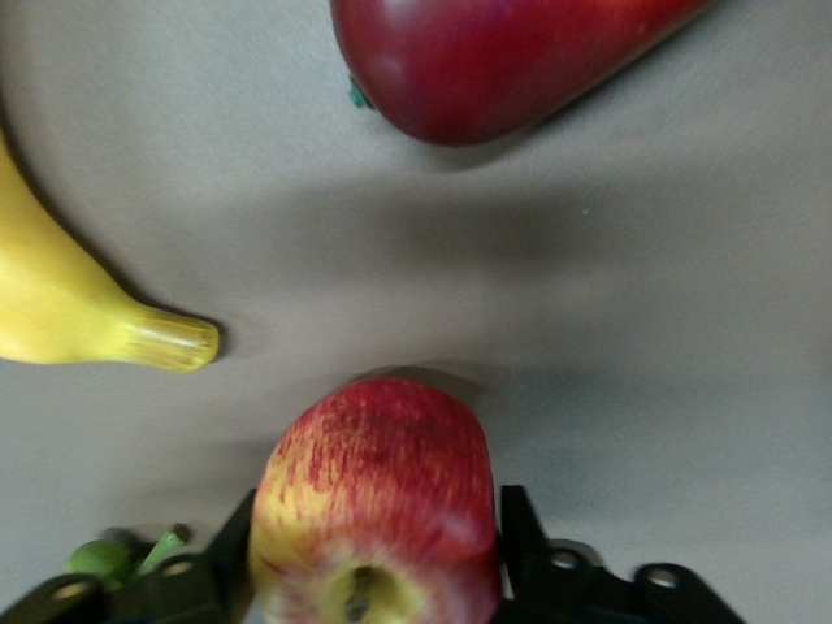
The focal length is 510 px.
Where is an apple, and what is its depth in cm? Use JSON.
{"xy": [373, 523], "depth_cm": 10.9}
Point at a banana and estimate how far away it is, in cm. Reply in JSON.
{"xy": [65, 312], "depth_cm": 13.6}
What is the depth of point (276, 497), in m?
0.116
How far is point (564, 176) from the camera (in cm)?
13.6
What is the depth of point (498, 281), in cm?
14.9
